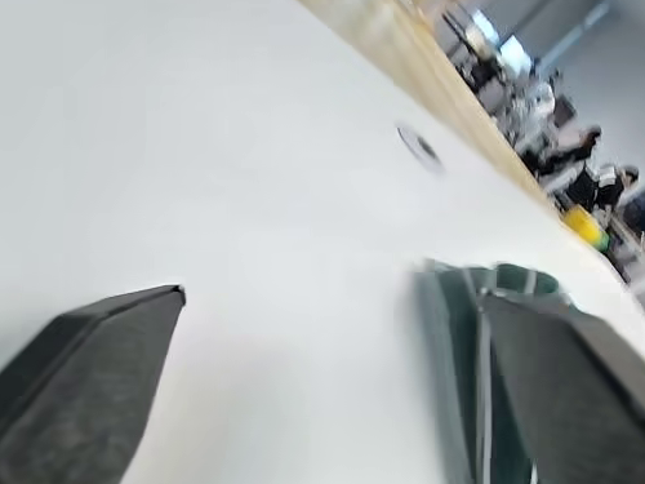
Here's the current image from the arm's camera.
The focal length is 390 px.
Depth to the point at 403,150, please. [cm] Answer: 30.3 cm.
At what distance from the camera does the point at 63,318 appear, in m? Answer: 0.068 m.
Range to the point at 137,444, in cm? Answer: 7.6 cm.
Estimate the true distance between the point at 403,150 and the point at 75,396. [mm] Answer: 281 mm.
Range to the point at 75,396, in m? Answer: 0.057 m.
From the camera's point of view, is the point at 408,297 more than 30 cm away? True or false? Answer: False.
